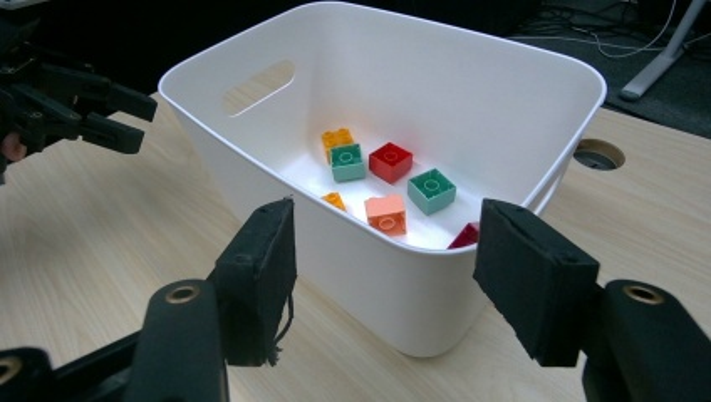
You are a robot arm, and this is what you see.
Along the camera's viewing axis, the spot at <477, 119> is 297 mm out.
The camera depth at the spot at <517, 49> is 245 mm.
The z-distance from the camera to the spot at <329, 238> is 188 mm.
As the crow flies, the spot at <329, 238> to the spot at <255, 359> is 116 mm.
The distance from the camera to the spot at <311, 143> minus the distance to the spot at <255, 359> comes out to 331 mm.
